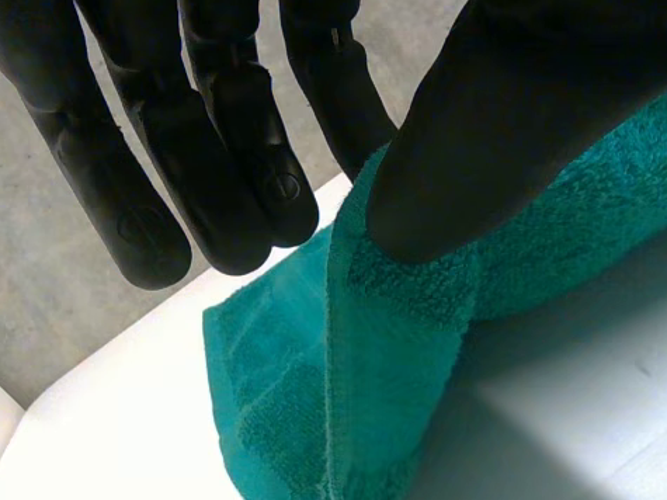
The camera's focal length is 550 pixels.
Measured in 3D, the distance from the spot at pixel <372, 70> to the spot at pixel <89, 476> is 528 millimetres.
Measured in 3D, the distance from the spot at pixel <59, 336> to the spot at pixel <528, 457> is 596 millimetres.
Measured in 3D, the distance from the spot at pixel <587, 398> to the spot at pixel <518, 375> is 28 millimetres.
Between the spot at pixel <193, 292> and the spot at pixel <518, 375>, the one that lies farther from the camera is the spot at pixel <193, 292>.
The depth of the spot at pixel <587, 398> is 186 millimetres.
